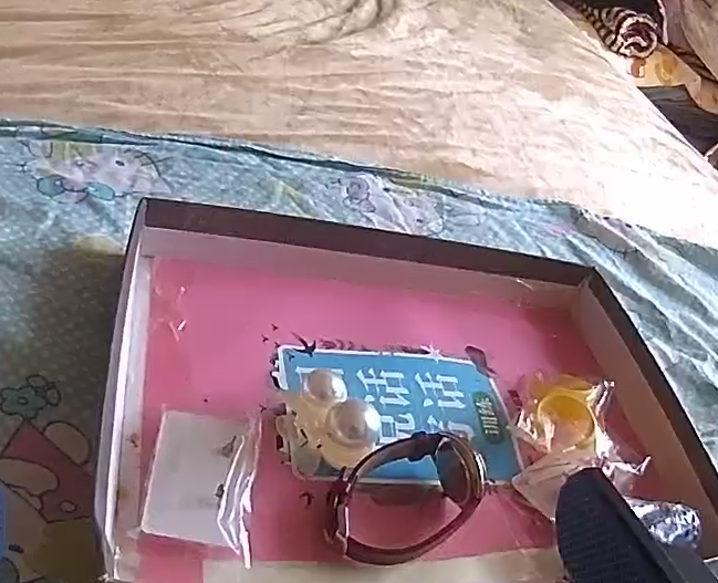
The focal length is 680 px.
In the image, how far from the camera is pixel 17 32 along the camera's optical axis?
567mm

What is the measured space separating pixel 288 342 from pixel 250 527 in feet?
0.377

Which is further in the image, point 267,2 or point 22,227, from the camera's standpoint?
point 267,2

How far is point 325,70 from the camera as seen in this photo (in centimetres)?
68.9

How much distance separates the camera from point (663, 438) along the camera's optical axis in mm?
363

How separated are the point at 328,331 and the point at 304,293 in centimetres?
3.1

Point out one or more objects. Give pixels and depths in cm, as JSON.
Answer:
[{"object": "red-strap watch", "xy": [405, 501], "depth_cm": 29.4}, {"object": "open shallow box", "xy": [498, 334], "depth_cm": 41.6}, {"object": "card", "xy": [195, 490], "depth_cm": 25.2}, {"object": "bag", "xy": [565, 418], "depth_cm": 33.0}, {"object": "beige bed", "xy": [112, 9], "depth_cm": 67.7}]

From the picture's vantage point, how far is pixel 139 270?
1.177ft

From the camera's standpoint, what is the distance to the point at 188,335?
334mm

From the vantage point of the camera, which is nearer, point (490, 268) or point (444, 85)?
point (490, 268)

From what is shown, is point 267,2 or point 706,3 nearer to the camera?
point 267,2

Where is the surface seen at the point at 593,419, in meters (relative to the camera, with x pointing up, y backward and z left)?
(-0.065, -0.333, -0.122)

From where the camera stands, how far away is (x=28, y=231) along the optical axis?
35.0 cm

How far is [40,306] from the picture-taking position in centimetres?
30.9

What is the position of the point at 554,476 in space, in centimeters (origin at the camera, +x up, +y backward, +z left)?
(-9.0, -31.9, -9.8)

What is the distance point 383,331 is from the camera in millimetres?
382

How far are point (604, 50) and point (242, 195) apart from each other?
140.8cm

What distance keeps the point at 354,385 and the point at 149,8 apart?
569 mm
